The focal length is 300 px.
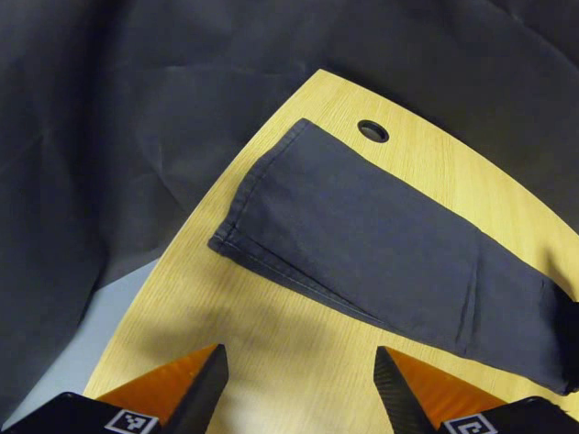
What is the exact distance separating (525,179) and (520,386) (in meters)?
0.515

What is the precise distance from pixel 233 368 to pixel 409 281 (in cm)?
21.9

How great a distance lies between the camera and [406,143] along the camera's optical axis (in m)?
0.470

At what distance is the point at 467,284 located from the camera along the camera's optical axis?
0.329m

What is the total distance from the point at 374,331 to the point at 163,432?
0.259 meters

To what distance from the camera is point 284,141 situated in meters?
0.375

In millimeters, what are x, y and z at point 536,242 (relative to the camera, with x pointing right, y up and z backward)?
(501, -52, -441)

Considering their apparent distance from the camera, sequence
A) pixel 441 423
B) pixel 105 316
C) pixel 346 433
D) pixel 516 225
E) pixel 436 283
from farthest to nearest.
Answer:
pixel 105 316, pixel 516 225, pixel 436 283, pixel 346 433, pixel 441 423

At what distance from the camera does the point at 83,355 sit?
653 millimetres

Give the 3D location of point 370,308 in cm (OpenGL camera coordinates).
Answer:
(8.3, -10.7, -28.1)

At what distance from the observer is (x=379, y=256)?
321mm

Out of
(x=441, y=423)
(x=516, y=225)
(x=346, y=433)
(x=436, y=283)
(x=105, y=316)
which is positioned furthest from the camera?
(x=105, y=316)

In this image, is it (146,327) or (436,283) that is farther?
(436,283)

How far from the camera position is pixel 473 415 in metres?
0.057

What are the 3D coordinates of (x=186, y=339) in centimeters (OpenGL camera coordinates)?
(-9.3, -12.2, -22.7)

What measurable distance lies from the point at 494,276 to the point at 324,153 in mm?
323

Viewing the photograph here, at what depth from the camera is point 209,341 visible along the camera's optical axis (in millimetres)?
233

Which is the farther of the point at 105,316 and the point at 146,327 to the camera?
the point at 105,316

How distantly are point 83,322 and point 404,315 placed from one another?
2.979ft

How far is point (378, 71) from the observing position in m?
0.490

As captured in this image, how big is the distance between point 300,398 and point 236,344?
8.4cm

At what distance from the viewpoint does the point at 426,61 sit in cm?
42.4
